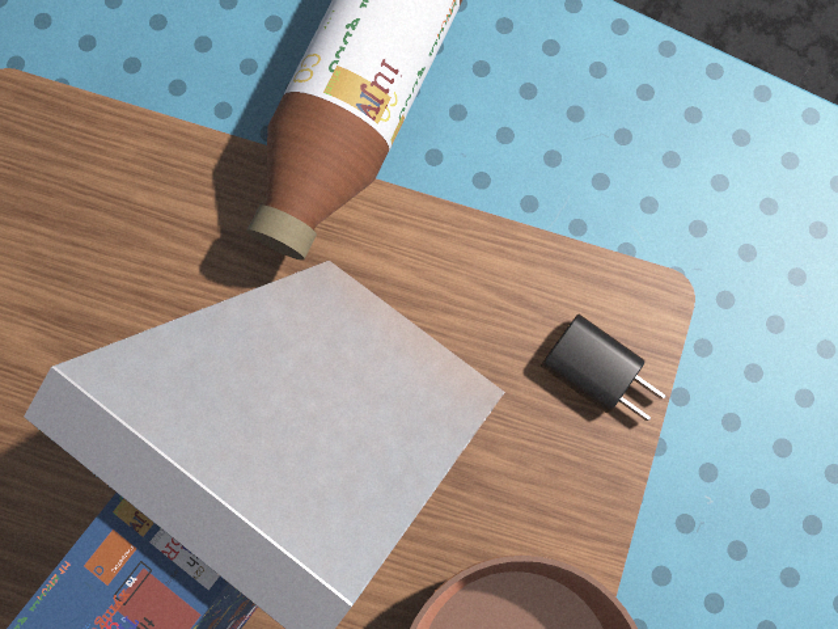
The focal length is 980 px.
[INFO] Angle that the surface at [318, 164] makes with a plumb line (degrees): 60
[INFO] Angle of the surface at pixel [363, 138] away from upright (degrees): 47
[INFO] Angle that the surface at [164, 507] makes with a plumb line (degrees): 63
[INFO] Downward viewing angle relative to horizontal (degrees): 80
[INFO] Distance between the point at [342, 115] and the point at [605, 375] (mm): 171
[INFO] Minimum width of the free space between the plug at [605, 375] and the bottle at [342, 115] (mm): 116
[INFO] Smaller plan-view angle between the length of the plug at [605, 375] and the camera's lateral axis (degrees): 36
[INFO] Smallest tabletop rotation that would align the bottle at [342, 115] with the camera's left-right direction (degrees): 65
